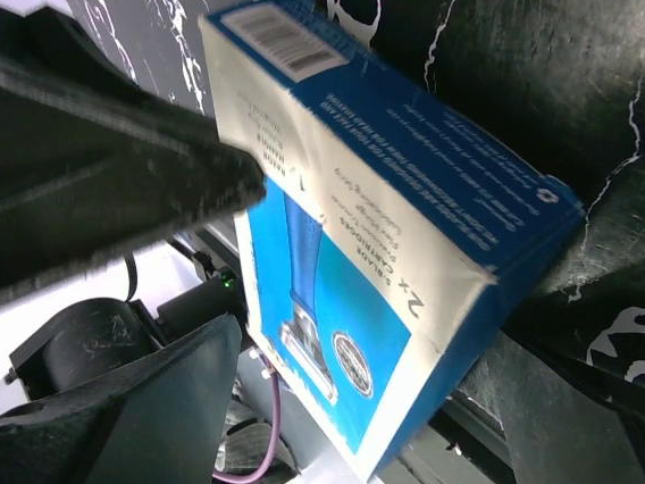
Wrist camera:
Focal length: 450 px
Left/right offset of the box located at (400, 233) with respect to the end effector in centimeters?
right: 1.0
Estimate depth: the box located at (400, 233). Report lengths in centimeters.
9.9
